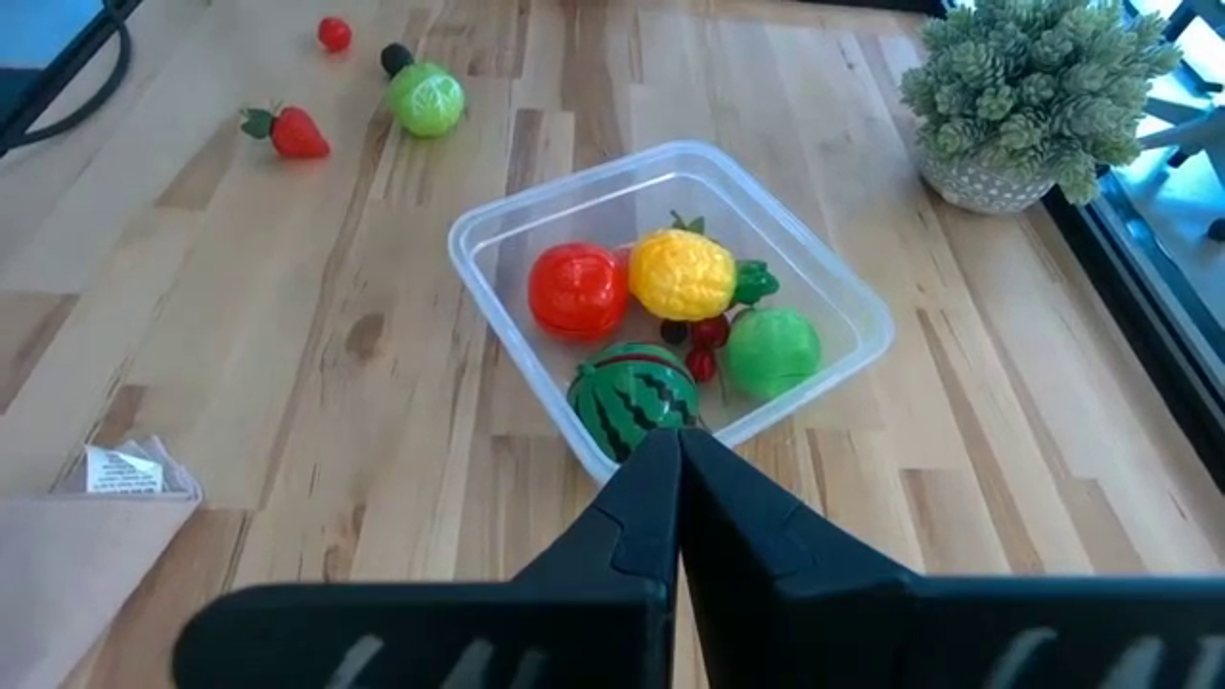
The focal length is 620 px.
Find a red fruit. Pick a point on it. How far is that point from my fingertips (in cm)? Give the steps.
Where the fingertips would meet: at (677, 453), depth ≈ 10.9 cm
Red fruit: at (577, 289), depth ≈ 33.9 cm
Ahead = object depth − fingertip depth = 33.9 − 10.9 = 23.0 cm
Right of the fingertips ≈ -3.2 cm
Down from the fingertips ≈ -5.0 cm
Straight-line distance = √(ahead² + right² + down²) = √(23.0² + (-3.2)² + (-5.0)²) = 23.8 cm
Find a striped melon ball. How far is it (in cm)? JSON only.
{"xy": [638, 399], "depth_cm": 27.5}
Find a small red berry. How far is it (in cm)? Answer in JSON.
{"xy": [335, 31], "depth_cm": 52.0}
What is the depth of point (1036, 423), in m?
0.375
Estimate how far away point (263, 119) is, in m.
0.432
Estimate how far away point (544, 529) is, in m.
0.303
